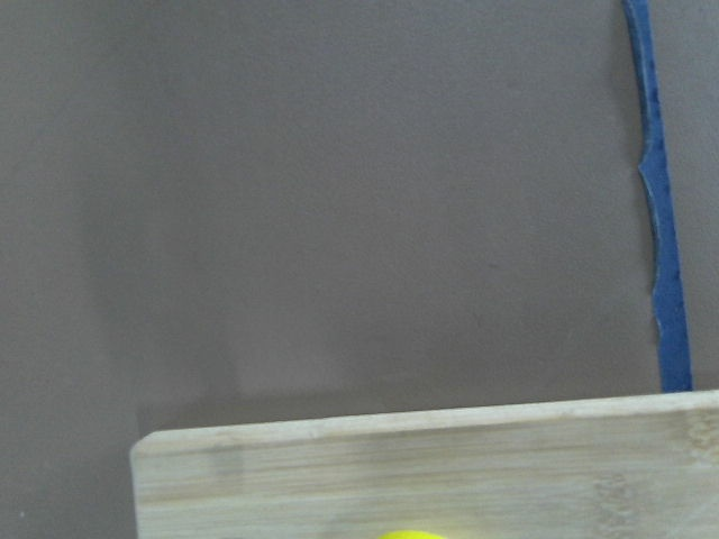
The camera sees pixel (x=267, y=171) at a depth of 19 cm.
The camera sees pixel (x=248, y=239) at a depth of 19 cm.
The camera sees pixel (x=97, y=36) at a depth of 19 cm.
The camera sees pixel (x=218, y=400) at a depth of 19 cm.
